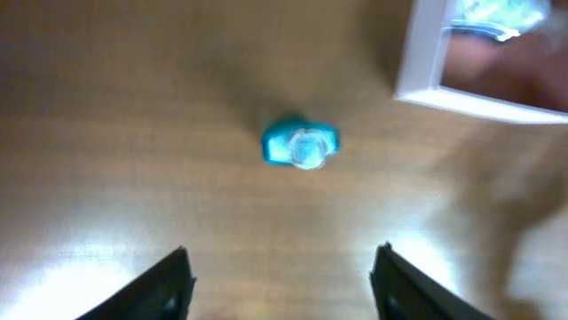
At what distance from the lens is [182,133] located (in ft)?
1.271

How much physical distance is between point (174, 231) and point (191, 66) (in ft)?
0.744

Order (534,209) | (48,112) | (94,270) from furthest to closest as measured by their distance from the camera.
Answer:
(534,209) > (94,270) > (48,112)

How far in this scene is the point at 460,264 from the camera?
0.438m

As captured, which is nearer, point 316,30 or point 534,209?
point 316,30

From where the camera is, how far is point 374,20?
0.387 m

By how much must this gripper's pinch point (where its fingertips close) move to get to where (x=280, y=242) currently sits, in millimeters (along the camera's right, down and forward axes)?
(-6, 83, 320)

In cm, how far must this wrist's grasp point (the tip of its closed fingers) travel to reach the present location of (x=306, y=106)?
32.0

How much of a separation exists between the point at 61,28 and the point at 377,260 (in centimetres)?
46.0

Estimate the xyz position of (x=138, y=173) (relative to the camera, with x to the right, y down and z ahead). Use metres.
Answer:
(-0.200, 0.018, 0.390)

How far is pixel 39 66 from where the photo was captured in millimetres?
366

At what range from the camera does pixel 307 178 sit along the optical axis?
1.333 ft

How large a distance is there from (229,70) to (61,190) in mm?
279

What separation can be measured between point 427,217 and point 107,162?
45.9 cm

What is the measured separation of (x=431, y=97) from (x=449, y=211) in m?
0.181

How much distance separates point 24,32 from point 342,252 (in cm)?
51.2

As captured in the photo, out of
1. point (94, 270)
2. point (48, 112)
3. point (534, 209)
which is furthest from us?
point (534, 209)

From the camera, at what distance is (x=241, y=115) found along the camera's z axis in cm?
39.0

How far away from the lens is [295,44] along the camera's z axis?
38.3 centimetres

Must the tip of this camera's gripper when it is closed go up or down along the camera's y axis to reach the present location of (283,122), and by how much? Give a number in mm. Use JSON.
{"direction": "up", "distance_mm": 86}

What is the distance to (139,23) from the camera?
36.8 cm

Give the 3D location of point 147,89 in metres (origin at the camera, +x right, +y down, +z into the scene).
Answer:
(-0.181, -0.094, 0.378)

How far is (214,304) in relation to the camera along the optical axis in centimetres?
42.0

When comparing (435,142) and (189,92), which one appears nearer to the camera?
(189,92)

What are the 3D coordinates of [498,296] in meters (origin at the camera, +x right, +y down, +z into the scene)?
(0.336, 0.214, 0.449)

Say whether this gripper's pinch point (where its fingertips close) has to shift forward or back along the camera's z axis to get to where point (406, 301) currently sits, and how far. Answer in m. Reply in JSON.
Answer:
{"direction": "back", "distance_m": 0.024}

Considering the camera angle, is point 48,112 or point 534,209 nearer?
point 48,112
